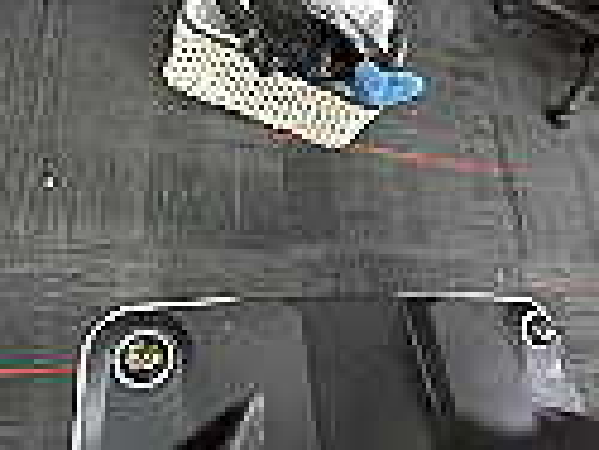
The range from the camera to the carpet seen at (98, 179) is 29 inches.
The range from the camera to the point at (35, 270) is 26 inches.
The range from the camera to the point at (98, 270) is 27 inches.
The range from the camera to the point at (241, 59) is 29 inches.
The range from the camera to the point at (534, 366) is 24 inches.
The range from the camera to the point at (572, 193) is 48 inches.
